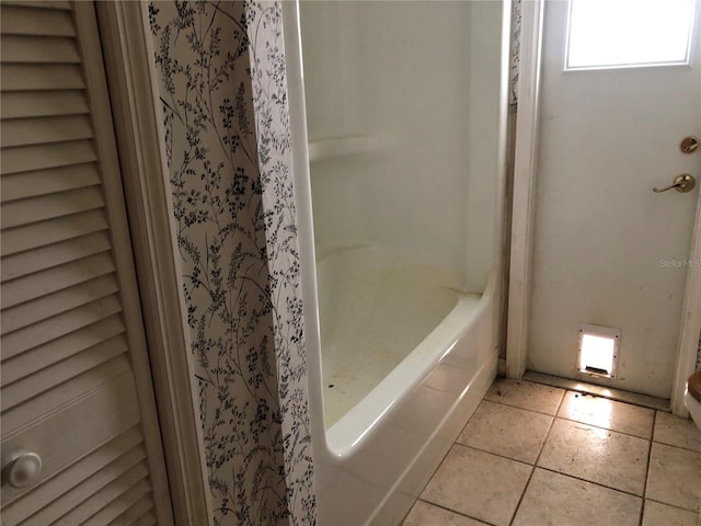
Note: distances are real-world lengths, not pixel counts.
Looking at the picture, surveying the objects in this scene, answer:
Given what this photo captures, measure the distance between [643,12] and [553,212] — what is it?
70 centimetres

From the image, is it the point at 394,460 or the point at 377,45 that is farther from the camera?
the point at 377,45

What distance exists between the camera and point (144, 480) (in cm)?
88

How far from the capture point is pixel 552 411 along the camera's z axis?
6.89ft

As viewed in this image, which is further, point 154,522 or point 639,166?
point 639,166

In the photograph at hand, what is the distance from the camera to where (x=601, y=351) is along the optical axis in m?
2.20

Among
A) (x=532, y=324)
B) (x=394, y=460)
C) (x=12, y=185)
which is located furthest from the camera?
(x=532, y=324)

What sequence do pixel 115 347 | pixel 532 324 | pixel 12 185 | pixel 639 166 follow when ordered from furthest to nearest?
pixel 532 324, pixel 639 166, pixel 115 347, pixel 12 185

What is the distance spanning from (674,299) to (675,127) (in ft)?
1.93

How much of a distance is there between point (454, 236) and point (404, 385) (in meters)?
0.79

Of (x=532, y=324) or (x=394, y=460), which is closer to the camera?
(x=394, y=460)

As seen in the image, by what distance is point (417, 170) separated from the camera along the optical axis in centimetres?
218

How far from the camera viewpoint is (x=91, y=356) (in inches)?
30.8

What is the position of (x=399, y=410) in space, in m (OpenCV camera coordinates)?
(0.13, 0.39, 1.51)

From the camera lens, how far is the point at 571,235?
2119mm

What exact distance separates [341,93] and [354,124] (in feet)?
0.42

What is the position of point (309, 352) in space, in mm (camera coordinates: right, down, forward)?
(-78, 169, 1088)

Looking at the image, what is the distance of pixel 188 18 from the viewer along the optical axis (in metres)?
0.81

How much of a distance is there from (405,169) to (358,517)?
128cm

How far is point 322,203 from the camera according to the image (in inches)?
90.1

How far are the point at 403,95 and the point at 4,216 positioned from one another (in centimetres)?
168

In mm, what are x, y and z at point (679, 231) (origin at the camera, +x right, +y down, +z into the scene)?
(1108, -105, 1931)

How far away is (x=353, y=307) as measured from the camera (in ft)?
7.41
